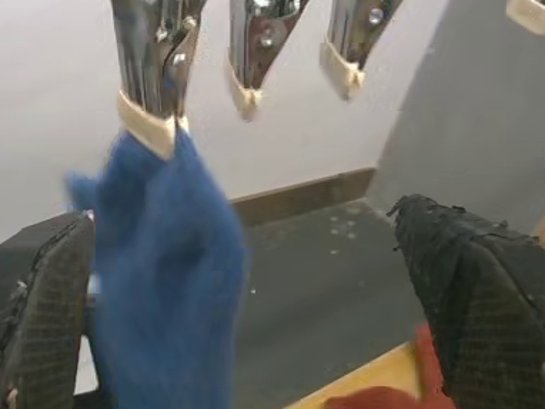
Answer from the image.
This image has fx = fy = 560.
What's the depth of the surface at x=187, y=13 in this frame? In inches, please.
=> 5.6 inches.
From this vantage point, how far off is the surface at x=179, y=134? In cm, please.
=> 15.9 centimeters.
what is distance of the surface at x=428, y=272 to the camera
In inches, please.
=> 3.6 inches.
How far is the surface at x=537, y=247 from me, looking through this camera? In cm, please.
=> 8.0 centimeters.
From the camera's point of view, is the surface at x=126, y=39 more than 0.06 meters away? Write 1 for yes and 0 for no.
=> 1
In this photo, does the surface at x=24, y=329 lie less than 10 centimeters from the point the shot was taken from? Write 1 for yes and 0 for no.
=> 1
